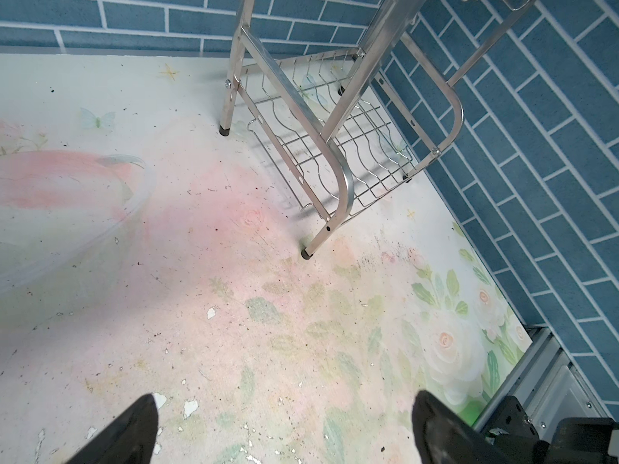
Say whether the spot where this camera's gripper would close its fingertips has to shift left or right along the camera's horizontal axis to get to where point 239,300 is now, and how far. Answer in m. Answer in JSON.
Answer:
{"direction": "left", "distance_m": 0.081}

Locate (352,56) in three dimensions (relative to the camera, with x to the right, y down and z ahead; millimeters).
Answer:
(99, -398, 673)

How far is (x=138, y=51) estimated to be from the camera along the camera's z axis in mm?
411

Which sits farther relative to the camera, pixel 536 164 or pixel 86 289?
pixel 536 164

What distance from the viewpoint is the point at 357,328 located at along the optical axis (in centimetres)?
37.6

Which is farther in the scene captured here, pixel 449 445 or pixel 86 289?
pixel 86 289

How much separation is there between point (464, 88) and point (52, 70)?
697 millimetres

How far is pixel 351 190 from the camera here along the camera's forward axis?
28.2cm

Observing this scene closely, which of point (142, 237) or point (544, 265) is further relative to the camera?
point (544, 265)

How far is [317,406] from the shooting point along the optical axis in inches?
12.12

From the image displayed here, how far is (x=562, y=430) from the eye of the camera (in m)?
0.326

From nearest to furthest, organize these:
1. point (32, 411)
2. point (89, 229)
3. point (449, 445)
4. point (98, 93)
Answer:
point (449, 445), point (32, 411), point (89, 229), point (98, 93)

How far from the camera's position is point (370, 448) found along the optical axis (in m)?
0.317

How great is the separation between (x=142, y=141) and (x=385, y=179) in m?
0.425

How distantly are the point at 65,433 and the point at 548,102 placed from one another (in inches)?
30.41

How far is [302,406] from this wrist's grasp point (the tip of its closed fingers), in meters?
0.251

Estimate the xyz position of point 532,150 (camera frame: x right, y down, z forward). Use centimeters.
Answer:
(39.9, -13.6, 52.4)

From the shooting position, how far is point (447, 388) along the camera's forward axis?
1.329 ft

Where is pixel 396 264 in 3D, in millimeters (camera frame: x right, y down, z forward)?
(147, 55, 462)

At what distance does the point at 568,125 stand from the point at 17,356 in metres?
0.787

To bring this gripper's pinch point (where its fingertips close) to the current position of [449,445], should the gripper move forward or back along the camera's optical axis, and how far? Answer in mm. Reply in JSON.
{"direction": "back", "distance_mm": 18}

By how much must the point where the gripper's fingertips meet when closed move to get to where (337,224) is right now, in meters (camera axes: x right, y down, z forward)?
(0.040, -0.063, 0.218)

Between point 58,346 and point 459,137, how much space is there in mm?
737

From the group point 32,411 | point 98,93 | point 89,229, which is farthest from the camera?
point 98,93

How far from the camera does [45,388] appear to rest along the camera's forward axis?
0.675 ft

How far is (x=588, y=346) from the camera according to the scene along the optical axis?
537mm

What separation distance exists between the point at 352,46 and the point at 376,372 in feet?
2.252
